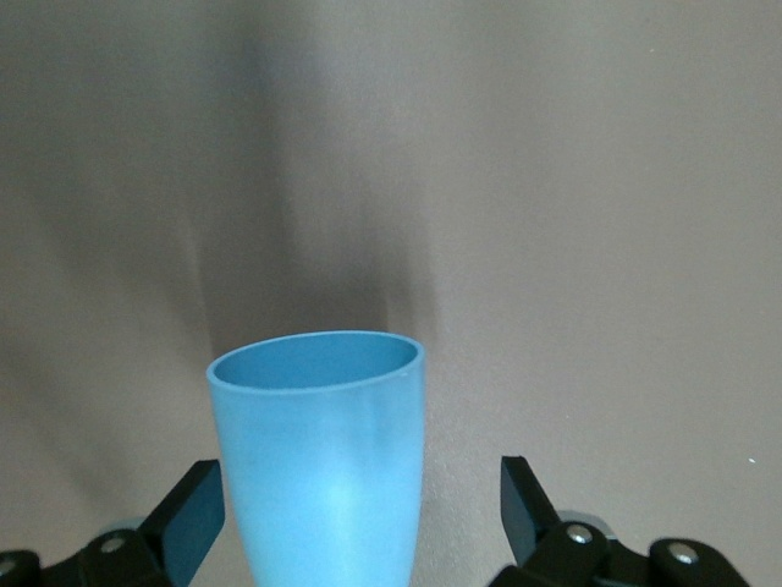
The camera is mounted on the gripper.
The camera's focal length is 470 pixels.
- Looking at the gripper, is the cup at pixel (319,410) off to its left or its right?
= left
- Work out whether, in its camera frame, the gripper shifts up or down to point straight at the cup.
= up
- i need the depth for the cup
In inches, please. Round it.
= 5
